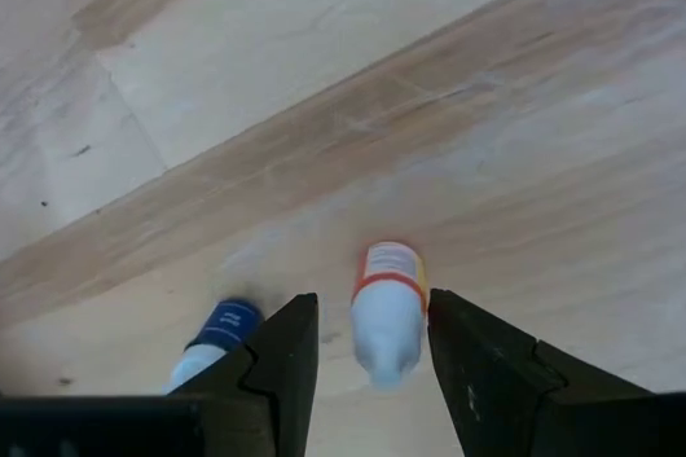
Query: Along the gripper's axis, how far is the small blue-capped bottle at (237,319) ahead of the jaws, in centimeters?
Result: Around 1.6 centimeters.
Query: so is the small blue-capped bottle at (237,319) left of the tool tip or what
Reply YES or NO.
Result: YES.
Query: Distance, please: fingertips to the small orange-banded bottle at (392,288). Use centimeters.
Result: Around 1.0 centimeters.
